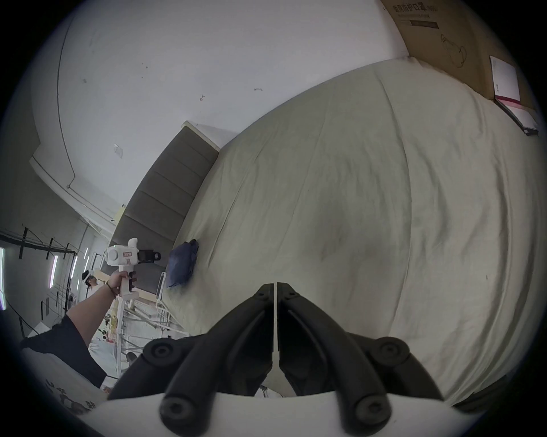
- So how far away from us is the spot at pixel <220, 316> in this picture in cm? Just the number.
= 31.8
- So how far away from us is the spot at pixel <281, 301> in this picture in cm? Just the number.
= 8.4
- So how far away from us is the spot at pixel <237, 318> in this picture in cm? Just the number.
= 6.7
- So how far away from us is the spot at pixel <141, 283> in this picture in cm? Just the number.
= 62.8
- So how far away from us is the spot at pixel <235, 244> in this picture in cm? Just the number.
= 41.2
